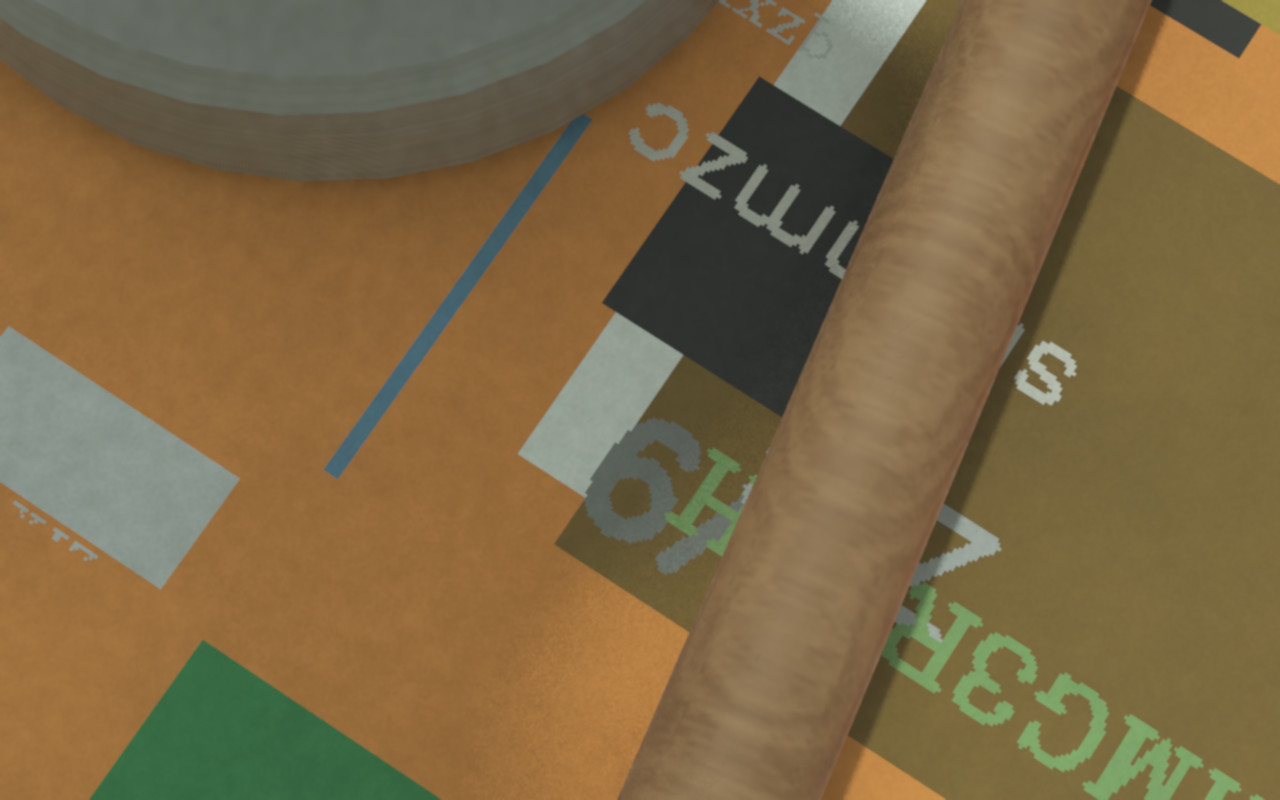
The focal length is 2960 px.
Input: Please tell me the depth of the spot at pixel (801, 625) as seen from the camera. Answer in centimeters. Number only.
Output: 38.9
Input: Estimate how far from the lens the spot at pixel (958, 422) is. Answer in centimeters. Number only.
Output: 40.2
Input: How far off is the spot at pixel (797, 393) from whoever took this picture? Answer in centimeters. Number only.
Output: 40.6
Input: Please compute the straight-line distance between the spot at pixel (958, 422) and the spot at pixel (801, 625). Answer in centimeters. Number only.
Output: 3.7
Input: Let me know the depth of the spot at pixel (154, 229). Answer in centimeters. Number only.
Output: 43.0
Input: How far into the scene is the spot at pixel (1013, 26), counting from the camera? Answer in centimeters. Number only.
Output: 41.2
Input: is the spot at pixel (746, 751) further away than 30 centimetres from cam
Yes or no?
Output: Yes.
